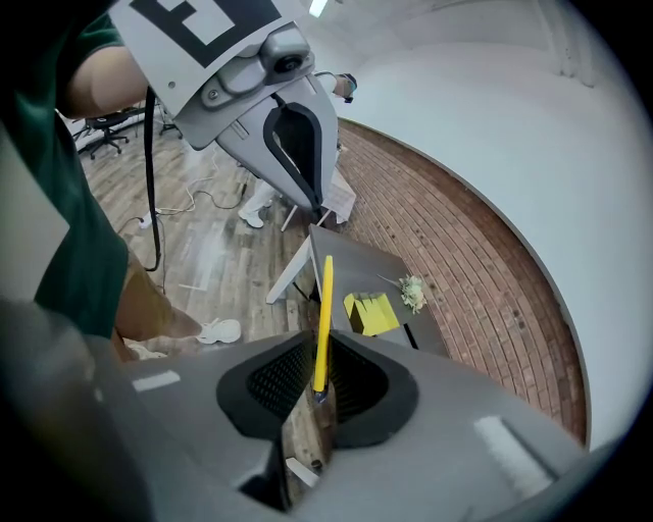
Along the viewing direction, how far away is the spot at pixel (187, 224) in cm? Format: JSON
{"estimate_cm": 105.9}
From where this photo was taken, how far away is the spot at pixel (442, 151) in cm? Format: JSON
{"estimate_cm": 84.7}
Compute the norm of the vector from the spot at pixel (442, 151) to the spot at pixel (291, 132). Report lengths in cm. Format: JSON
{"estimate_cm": 133.3}
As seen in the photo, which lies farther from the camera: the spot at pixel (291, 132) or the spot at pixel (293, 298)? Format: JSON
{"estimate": "spot at pixel (293, 298)"}
